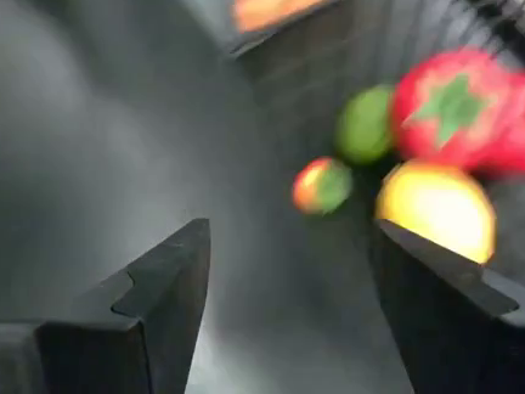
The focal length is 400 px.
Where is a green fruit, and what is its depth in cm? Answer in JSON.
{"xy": [366, 125], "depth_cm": 26.6}
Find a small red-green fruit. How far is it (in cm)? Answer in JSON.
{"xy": [321, 185], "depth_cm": 27.6}
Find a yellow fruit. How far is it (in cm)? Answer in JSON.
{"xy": [434, 209], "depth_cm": 24.3}
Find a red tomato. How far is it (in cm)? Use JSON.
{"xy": [450, 103], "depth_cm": 21.4}
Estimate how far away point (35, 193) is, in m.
0.304
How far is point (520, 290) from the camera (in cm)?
6.7
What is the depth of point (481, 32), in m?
0.345
